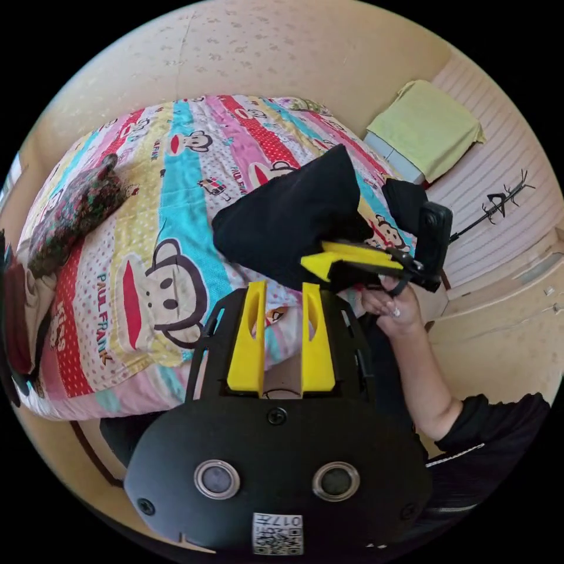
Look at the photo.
[request] Okay, how far behind point column 213, row 277 does point column 373, row 169 sit? Measure in inches. Use a full sentence.
[reply] With point column 213, row 277 set to zero depth, point column 373, row 169 sits at 17.7 inches.
[request] does point column 135, row 290 sit closer to the lens than point column 406, row 210 does
Answer yes or no.
[reply] Yes
[request] which of point column 163, row 378 and point column 241, row 148 does the camera see from farther away
Use a full sentence.
[reply] For point column 163, row 378 versus point column 241, row 148, the deeper object is point column 241, row 148.
